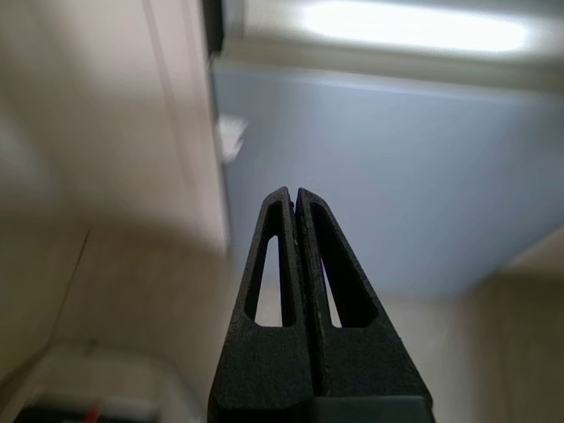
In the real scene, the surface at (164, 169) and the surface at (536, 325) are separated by 41.8 inches, point to point.
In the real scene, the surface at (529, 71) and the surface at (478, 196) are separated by 9.0 inches, point to point.
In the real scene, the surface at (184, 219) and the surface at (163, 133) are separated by 13.4 inches, point to point.
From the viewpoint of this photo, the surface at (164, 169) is 33.9 inches away.
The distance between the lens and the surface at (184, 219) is 41.4 inches.
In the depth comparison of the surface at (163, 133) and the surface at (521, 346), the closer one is the surface at (163, 133).
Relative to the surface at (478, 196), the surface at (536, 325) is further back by 18.1 inches.
